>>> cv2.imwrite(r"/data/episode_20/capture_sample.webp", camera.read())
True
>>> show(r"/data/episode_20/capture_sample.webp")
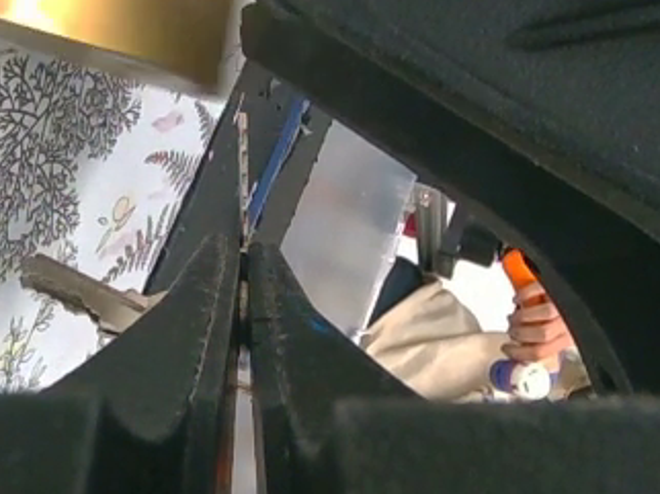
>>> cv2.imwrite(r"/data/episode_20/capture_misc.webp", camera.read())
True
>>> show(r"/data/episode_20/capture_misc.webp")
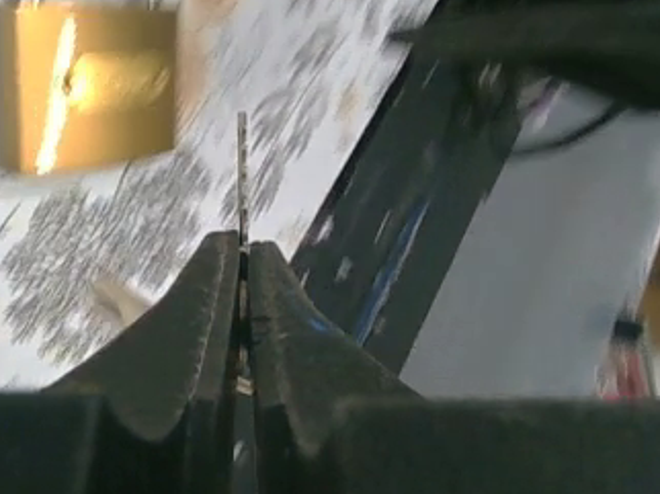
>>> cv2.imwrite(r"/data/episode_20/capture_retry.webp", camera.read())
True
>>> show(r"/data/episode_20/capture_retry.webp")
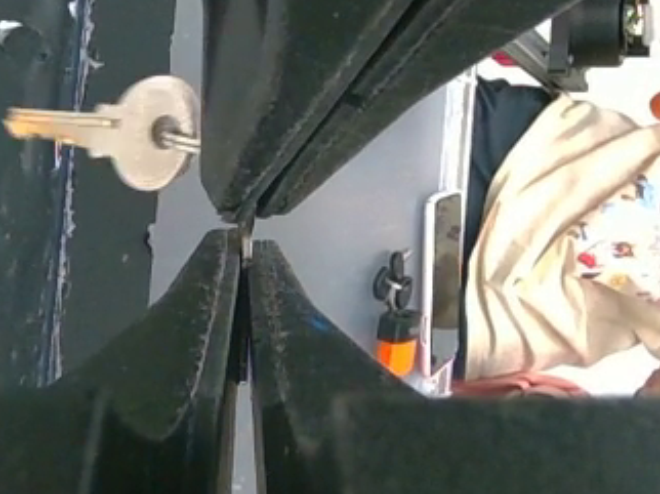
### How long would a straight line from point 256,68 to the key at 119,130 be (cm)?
5.7 cm

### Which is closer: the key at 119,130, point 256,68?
point 256,68

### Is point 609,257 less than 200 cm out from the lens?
yes

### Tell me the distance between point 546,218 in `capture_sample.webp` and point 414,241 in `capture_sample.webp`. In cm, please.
87.8 cm

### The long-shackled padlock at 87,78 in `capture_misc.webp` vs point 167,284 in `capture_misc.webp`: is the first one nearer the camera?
yes

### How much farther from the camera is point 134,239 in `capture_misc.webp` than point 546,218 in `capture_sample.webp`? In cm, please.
8.3 cm

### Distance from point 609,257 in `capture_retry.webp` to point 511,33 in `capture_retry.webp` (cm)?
97.0 cm

